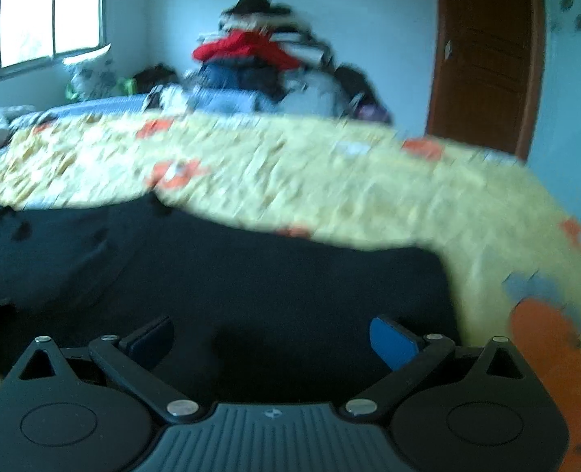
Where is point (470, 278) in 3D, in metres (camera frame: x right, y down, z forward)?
(0.148, 0.033, 0.216)

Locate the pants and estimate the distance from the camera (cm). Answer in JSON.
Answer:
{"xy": [236, 284], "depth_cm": 18.5}

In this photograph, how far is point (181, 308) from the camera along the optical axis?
0.172m

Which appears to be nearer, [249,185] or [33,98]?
[249,185]

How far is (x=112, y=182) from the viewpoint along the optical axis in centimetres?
36.7

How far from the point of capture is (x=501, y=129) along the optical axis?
1.855 meters

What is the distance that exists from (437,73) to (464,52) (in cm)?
30.2

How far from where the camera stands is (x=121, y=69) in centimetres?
216.8

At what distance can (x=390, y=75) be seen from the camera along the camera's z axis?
2.016 m

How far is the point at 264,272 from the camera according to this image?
19.6 centimetres

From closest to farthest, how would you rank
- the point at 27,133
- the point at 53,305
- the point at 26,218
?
1. the point at 53,305
2. the point at 26,218
3. the point at 27,133

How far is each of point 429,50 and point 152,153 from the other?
2.257 metres

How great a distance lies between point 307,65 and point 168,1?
5.454 feet

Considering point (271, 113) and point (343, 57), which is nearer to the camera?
point (271, 113)

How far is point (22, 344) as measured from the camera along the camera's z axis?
131mm

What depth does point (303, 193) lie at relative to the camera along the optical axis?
0.336m

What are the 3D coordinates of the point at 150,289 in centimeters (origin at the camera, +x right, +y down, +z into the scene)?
(-8.9, 3.4, 17.8)

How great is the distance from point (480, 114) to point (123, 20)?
3.189 metres
